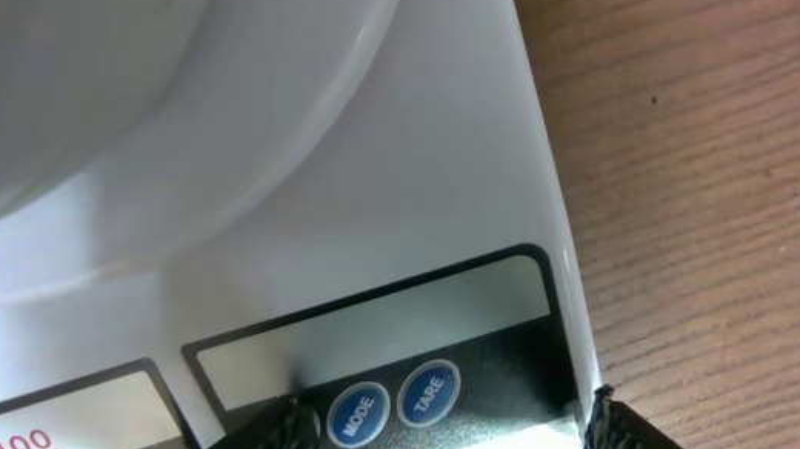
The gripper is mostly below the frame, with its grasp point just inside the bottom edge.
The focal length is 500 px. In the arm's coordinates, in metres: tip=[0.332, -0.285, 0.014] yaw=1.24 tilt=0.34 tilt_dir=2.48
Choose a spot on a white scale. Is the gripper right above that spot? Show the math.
White scale: at (420, 208)
Spot straight below the gripper: (446, 420)
Error right in the image ~ -0.006 m
Error up in the image ~ 0.042 m
Image right, in the arm's axes = (cos(yaw), sin(yaw)) = (cos(1.24), sin(1.24)) = (0.325, 0.946)
Image up, in the arm's axes = (-sin(yaw), cos(yaw)) = (-0.946, 0.325)
Move = error right * image right + error up * image up = -0.006 * (0.325, 0.946) + 0.042 * (-0.946, 0.325) = (-0.042, 0.008) m
New position = tip + move = (0.332, -0.285) + (-0.042, 0.008) = (0.290, -0.277) m
Length of the move = sqrt((-0.042)**2 + 0.008**2) = 0.043 m
Lined up (within 0.02 m)? 0.043 >= 0.02, so no
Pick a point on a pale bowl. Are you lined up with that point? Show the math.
Pale bowl: at (143, 69)
Spot straight below the gripper: (446, 420)
Error right in the image ~ -0.042 m
Error up in the image ~ 0.061 m
Image right, in the arm's axes = (cos(yaw), sin(yaw)) = (cos(1.24), sin(1.24)) = (0.325, 0.946)
Image up, in the arm's axes = (-sin(yaw), cos(yaw)) = (-0.946, 0.325)
Move = error right * image right + error up * image up = -0.042 * (0.325, 0.946) + 0.061 * (-0.946, 0.325) = (-0.071, -0.020) m
New position = tip + move = (0.332, -0.285) + (-0.071, -0.020) = (0.261, -0.305) m
Length of the move = sqrt((-0.071)**2 + (-0.020)**2) = 0.074 m
Lined up (within 0.02 m)? 0.074 >= 0.02, so no
